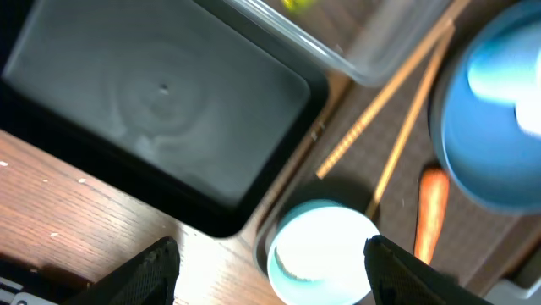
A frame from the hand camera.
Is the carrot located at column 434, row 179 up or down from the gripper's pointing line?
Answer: For pointing at the carrot located at column 434, row 179, the required vertical shift in the tool frame is down.
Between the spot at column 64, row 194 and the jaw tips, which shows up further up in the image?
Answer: In the image, the spot at column 64, row 194 appears further up.
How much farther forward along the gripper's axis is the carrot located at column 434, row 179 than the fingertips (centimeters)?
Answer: Counting only the direction the gripper points, the carrot is ahead of the jaw tips by 18.4cm.
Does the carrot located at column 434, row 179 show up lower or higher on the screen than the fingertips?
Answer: The carrot located at column 434, row 179 is higher in the photo.
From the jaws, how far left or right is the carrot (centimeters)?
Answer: The TCP must translate sideways to align with the carrot, by 17.7cm to the right.
